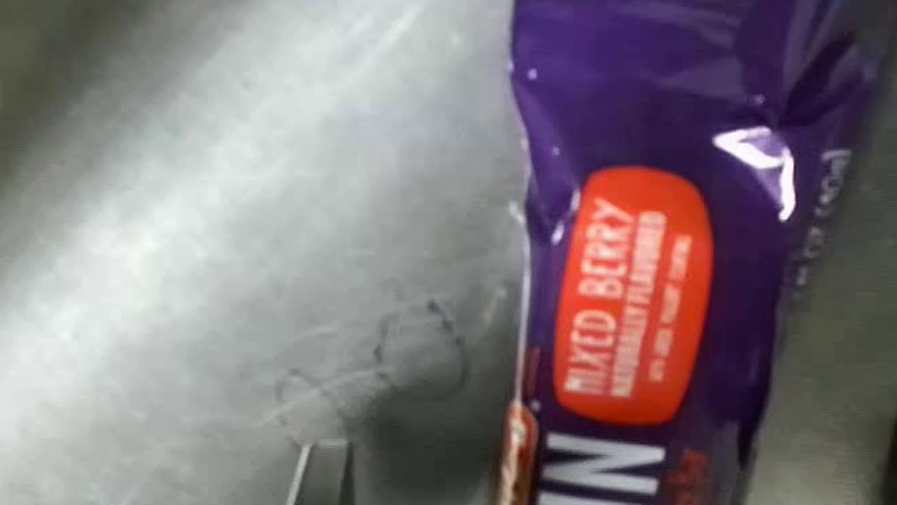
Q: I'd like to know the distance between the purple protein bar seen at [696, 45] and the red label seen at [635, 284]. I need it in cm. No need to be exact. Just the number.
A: 3
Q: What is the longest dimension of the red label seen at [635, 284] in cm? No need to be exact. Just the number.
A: 4
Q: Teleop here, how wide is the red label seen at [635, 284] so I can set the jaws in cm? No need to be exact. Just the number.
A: 2
